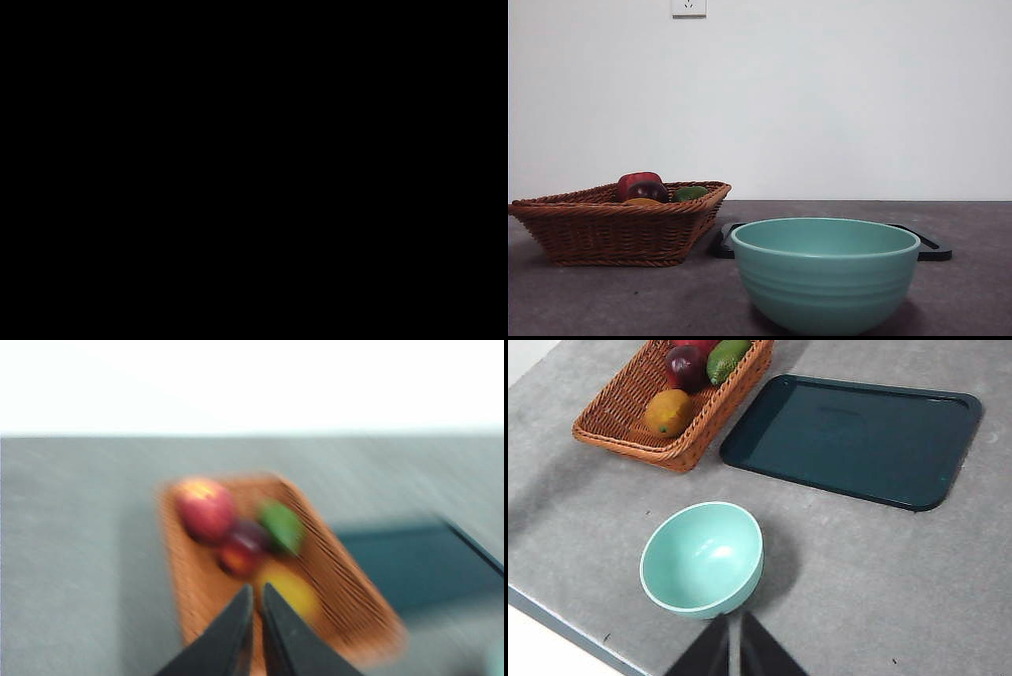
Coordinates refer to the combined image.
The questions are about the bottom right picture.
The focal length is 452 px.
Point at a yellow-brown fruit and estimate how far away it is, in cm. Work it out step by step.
Location: (666, 412)
Edges: (653, 435), (683, 391)
Apparent size = √((683 - 653)² + (435 - 391)²) = 53 px
Physical size ≈ 6.7 cm
Distance = focal length · physical size / apparent size = 452 · 6.7 / 53 = 57.1 cm
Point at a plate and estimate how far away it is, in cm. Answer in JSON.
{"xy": [855, 440], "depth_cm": 51.0}
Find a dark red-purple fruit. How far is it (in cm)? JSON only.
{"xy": [686, 366], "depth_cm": 60.4}
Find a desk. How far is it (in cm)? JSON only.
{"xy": [885, 582], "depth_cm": 40.4}
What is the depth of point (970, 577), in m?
0.385
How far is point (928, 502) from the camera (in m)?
0.430
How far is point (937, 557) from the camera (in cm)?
40.4
